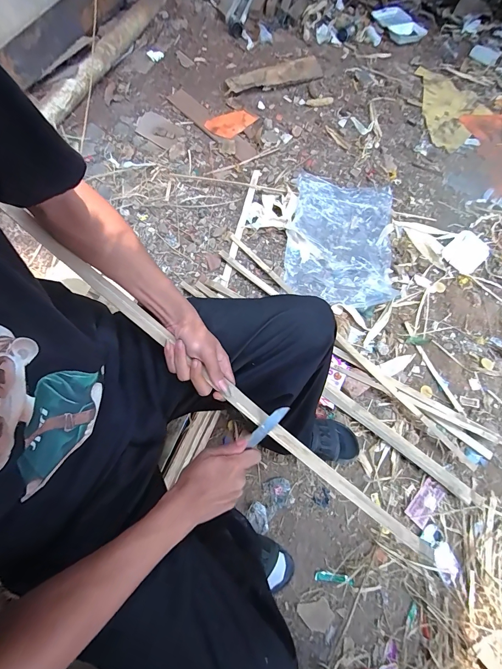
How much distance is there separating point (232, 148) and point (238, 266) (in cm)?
55.8

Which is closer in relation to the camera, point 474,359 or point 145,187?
point 474,359

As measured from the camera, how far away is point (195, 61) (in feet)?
4.687

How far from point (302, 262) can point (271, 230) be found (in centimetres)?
16.0

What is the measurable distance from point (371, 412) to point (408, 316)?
0.348 m

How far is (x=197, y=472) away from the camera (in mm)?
416

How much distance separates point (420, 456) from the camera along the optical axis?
836 millimetres

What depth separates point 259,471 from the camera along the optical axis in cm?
82.9

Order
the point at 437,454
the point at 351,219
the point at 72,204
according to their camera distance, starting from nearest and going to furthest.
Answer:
1. the point at 72,204
2. the point at 437,454
3. the point at 351,219

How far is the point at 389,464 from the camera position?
848 millimetres

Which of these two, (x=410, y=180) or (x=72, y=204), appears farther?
(x=410, y=180)

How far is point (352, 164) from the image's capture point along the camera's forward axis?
125.0 cm

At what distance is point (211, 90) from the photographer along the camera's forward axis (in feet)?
4.534

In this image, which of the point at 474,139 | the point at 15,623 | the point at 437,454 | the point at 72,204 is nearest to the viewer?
the point at 15,623

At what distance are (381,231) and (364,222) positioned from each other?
0.070 metres

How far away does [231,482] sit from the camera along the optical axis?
1.376 feet

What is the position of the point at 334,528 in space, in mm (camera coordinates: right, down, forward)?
(211, 487, 789)

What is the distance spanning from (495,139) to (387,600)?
1.733m

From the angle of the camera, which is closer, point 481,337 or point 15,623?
point 15,623

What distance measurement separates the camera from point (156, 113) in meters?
1.314

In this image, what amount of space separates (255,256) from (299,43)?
48.77 inches

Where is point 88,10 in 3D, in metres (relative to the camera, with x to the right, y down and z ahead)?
(-0.646, -1.286, 1.268)

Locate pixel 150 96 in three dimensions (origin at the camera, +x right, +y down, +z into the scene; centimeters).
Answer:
(-43.3, -101.7, 136.3)
